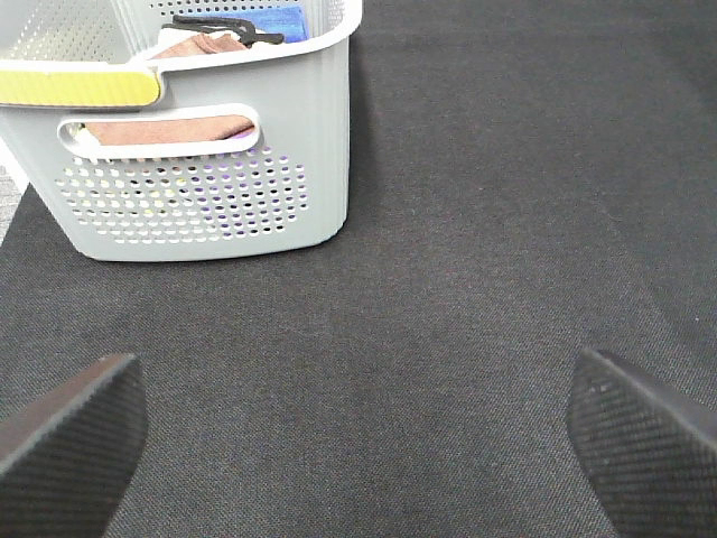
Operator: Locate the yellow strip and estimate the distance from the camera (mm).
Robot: <74, 83>, 294 mm
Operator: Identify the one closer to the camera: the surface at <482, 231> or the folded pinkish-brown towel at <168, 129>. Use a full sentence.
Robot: Comparing the surface at <482, 231> and the folded pinkish-brown towel at <168, 129>, the smaller distance from the camera belongs to the folded pinkish-brown towel at <168, 129>.
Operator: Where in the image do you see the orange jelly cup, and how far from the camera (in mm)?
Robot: I can't find the orange jelly cup in this picture.
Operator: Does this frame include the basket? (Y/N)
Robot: Y
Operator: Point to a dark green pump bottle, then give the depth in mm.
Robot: I don't see any dark green pump bottle in this image.
